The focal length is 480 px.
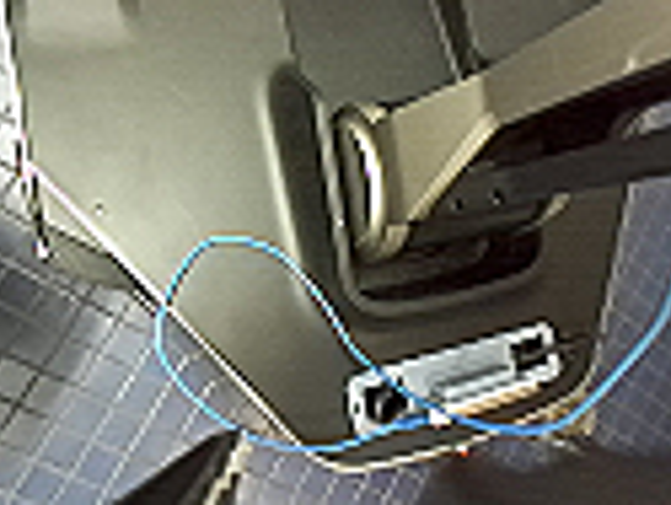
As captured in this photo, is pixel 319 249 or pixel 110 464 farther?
pixel 110 464

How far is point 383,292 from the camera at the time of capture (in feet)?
1.42

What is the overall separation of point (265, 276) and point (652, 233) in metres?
0.92

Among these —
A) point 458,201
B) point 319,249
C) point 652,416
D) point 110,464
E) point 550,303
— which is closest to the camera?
point 458,201

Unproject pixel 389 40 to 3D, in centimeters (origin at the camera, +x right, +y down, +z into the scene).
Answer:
(5.3, -21.5, 50.0)

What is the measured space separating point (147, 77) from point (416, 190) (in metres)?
0.23

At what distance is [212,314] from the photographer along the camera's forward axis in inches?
14.65

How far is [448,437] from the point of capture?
0.43m

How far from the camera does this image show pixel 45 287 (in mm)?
583

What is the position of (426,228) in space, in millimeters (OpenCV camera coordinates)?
(68, -18, 371)

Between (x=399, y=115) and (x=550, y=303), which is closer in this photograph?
(x=399, y=115)

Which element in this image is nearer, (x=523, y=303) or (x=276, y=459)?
(x=523, y=303)

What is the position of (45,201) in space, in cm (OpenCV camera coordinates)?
(-22.1, -3.9, 35.2)

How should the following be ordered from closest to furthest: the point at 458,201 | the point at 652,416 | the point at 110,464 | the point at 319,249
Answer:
the point at 458,201 → the point at 319,249 → the point at 110,464 → the point at 652,416

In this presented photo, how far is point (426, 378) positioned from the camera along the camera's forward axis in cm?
43.1

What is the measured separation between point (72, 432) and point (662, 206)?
3.715 feet

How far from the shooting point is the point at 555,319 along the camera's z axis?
1.621ft

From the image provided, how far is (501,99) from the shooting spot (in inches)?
10.33

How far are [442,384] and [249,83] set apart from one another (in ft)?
1.02

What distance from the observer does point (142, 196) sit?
0.36 metres

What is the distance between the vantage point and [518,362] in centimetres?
46.8

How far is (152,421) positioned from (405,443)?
386 millimetres

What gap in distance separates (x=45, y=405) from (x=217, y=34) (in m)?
0.50
